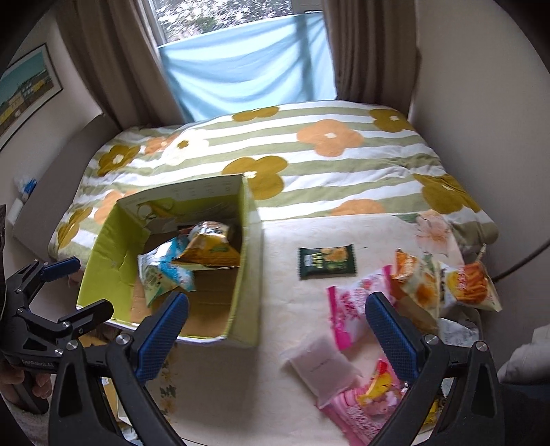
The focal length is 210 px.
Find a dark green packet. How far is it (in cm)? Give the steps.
Location: (326, 262)
Edges: (298, 264), (354, 260)
Size in the image = sqrt((354 - 298)^2 + (264 - 260)^2) = 56 px
Real size ≈ 9.6 cm
Distance = focal length * real size / size in the image = 210 * 9.6 / 56 = 36.0 cm
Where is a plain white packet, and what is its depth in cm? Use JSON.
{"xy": [321, 370], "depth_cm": 23.1}
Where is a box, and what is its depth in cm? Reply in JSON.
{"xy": [247, 274], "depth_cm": 25.3}
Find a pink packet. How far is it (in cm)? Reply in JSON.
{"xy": [351, 312], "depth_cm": 27.4}
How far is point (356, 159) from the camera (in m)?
0.743
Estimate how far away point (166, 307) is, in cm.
8.9
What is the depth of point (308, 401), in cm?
23.3
